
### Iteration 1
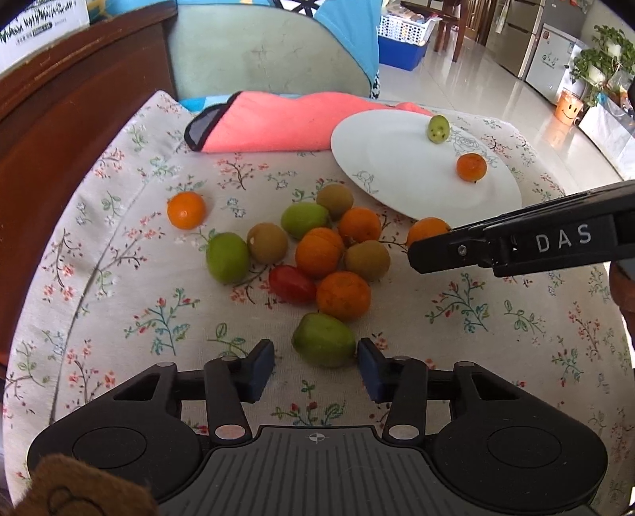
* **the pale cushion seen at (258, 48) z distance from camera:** 336 mm

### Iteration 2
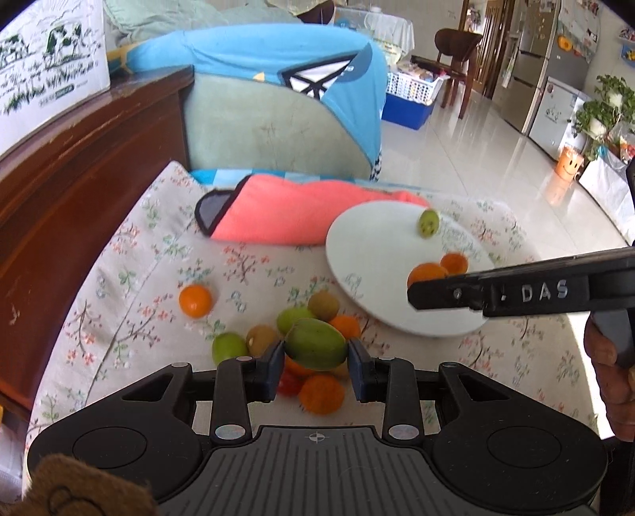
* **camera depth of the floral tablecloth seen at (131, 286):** 271 mm

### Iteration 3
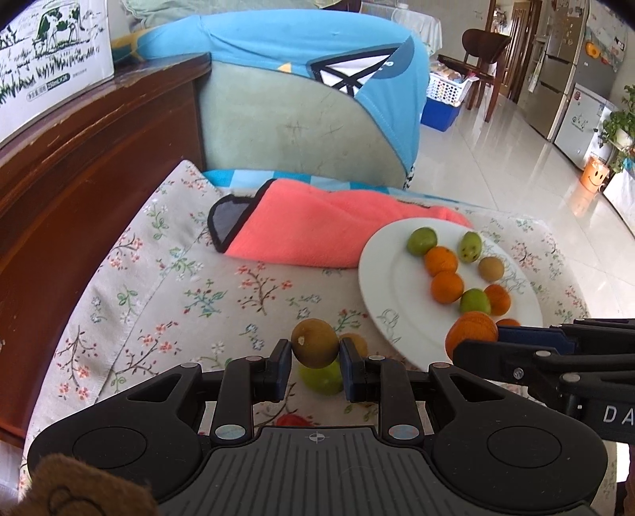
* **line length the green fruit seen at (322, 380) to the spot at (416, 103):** 347 mm
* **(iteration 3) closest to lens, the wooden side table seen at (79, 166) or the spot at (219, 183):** the wooden side table seen at (79, 166)

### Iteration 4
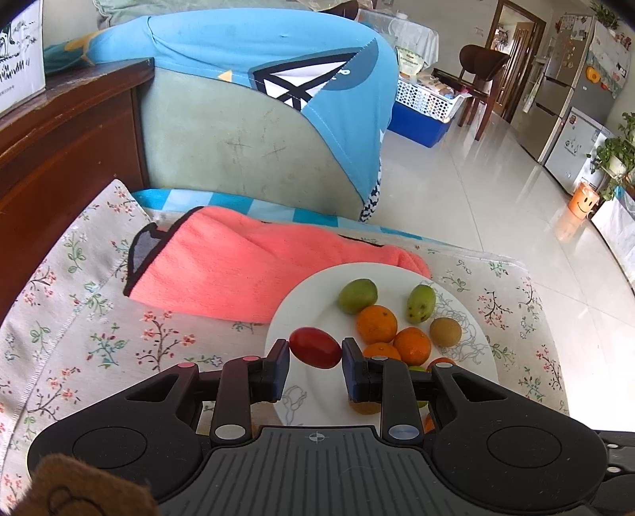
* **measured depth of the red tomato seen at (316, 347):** 141 mm
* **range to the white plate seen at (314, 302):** 253 mm
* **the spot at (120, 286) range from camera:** 245 mm
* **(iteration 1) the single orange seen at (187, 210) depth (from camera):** 207 mm
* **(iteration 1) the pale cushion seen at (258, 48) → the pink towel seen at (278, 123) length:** 193 mm
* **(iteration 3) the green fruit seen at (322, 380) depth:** 196 mm
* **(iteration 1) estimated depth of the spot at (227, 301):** 188 mm
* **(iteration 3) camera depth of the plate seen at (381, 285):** 264 mm
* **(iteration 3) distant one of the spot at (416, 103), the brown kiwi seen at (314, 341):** the spot at (416, 103)
